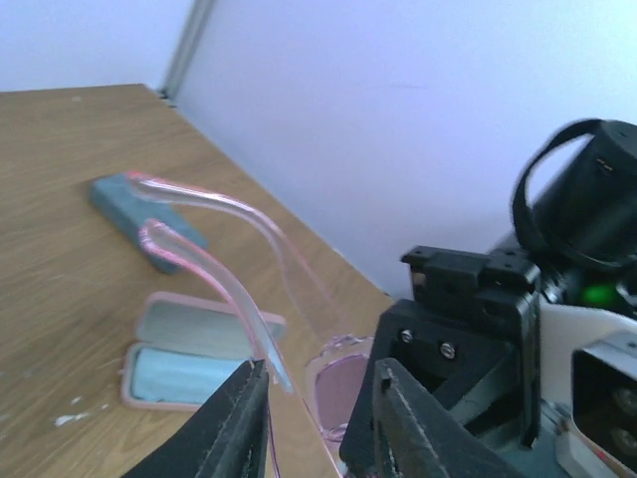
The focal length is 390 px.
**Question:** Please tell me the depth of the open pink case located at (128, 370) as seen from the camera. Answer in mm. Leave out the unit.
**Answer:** 405

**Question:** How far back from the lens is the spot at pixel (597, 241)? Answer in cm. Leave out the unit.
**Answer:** 19.6

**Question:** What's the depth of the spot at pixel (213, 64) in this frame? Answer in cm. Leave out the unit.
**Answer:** 80.7

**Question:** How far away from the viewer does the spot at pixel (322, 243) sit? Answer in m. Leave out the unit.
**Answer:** 0.777

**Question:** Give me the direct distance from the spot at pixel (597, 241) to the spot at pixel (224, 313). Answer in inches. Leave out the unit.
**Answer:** 13.6

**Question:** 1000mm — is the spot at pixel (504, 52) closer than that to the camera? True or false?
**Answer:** True.

